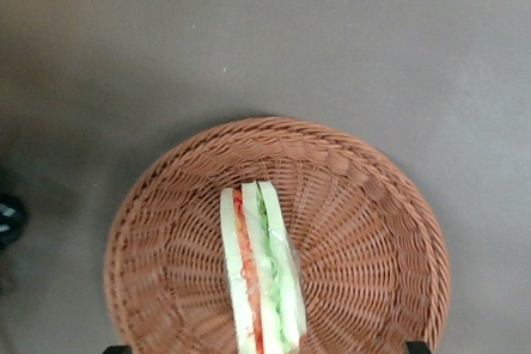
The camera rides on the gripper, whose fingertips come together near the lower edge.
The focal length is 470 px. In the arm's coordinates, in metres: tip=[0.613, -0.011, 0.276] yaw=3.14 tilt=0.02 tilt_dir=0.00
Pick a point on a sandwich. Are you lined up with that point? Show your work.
Sandwich: at (261, 273)
Going straight down, the gripper lands at: (321, 206)
Gap right in the image ≈ -0.044 m
Gap up in the image ≈ -0.037 m
Image right, in the arm's axes = (cos(yaw), sin(yaw)) = (cos(3.14), sin(3.14)) = (-1.000, 0.002)
Image up, in the arm's axes = (-sin(yaw), cos(yaw)) = (-0.002, -1.000)
Move = gap right * image right + gap up * image up = -0.044 * (-1.000, 0.002) + (-0.037) * (-0.002, -1.000) = (0.044, 0.037) m
New position = tip + move = (0.613, -0.011) + (0.044, 0.037) = (0.657, 0.026) m
Length of the move = sqrt(0.044^2 + 0.037^2) = 0.057 m
Lined up (within 0.02 m)? 0.057 >= 0.02, so no
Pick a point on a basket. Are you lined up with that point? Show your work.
Basket: at (365, 261)
Going straight down, the gripper lands at: (321, 206)
Gap right in the image ≈ 0.038 m
Gap up in the image ≈ -0.052 m
Image right, in the arm's axes = (cos(yaw), sin(yaw)) = (cos(3.14), sin(3.14)) = (-1.000, 0.002)
Image up, in the arm's axes = (-sin(yaw), cos(yaw)) = (-0.002, -1.000)
Move = gap right * image right + gap up * image up = 0.038 * (-1.000, 0.002) + (-0.052) * (-0.002, -1.000) = (-0.038, 0.052) m
New position = tip + move = (0.613, -0.011) + (-0.038, 0.052) = (0.575, 0.041) m
Length of the move = sqrt((-0.038)^2 + 0.052^2) = 0.064 m
Lined up (within 0.02 m)? 0.064 >= 0.02, so no
